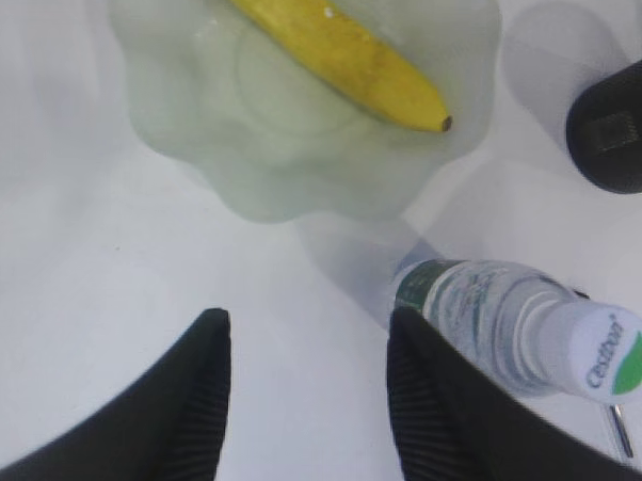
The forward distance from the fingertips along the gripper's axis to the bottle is 5.0 cm.
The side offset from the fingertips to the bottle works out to 7.8 cm to the right.
